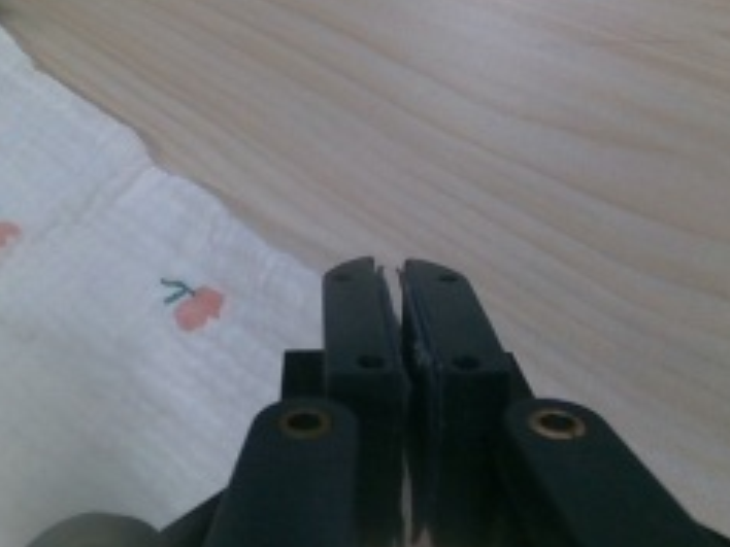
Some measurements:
Operator: The spot at (153, 409) to the spot at (477, 193), how far? Give it in centimeters.
Robot: 10.0 centimetres.
Operator: What is the depth value of the spot at (558, 57)? Give it in centimeters.
Robot: 20.2 centimetres.
Operator: Could you estimate how far the spot at (103, 350) is from the camera? Give it in centimeters.
Robot: 17.4 centimetres.
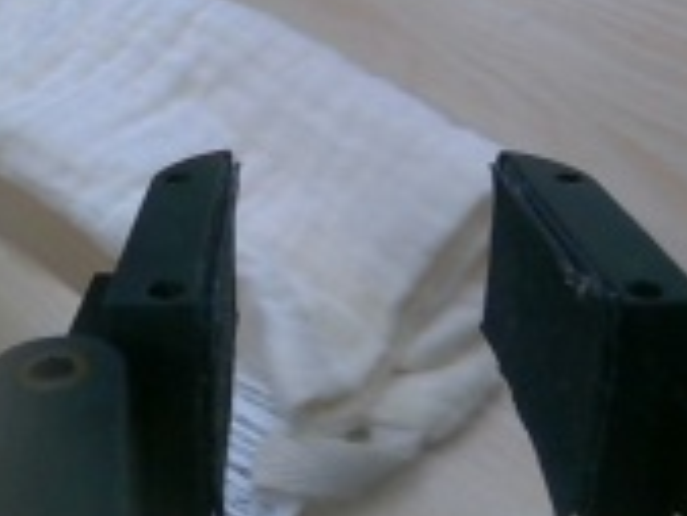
Operator: The spot at (652, 436) to the spot at (432, 148), how far? Give it in centimeters.
Robot: 9.9 centimetres.
Operator: What is the depth value of the spot at (652, 436)? Give it in centimeters.
Robot: 7.8 centimetres.
Operator: Could you estimate how far the spot at (217, 416) is from the camera? Give it in centimeters.
Robot: 7.8 centimetres.
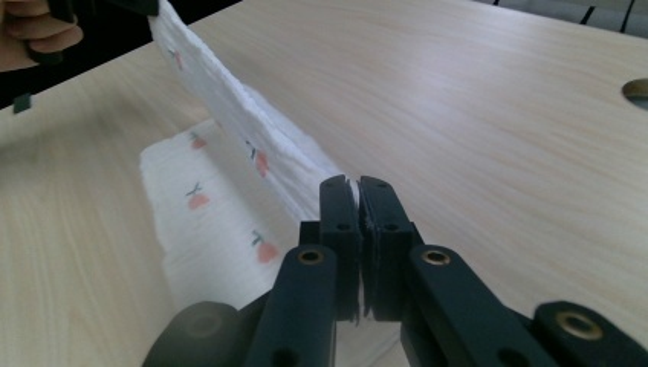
Operator: The spot at (54, 26) to the spot at (602, 48), how far? Give it in centimeters.
Robot: 50.0 centimetres.
Operator: What is the depth value of the spot at (90, 251)? Give it in centimeters.
Robot: 25.8 centimetres.
Operator: Could you estimate how far the spot at (28, 291) is from the camera? Give it in centimeters.
Robot: 24.4 centimetres.
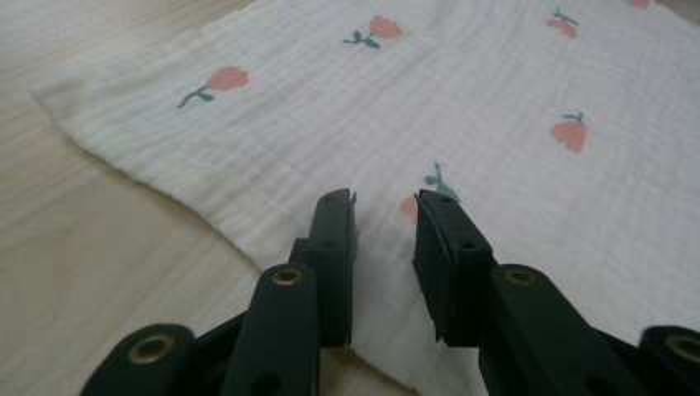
Operator: The spot at (370, 139) to the spot at (342, 160), how far? Give it in centimeters.
Robot: 2.0 centimetres.
Operator: What is the depth value of the spot at (342, 160)? Give it in centimeters.
Robot: 12.3 centimetres.
Operator: Could you estimate how far the spot at (116, 141) is from the camera? Give it in centimeters.
Robot: 12.6 centimetres.
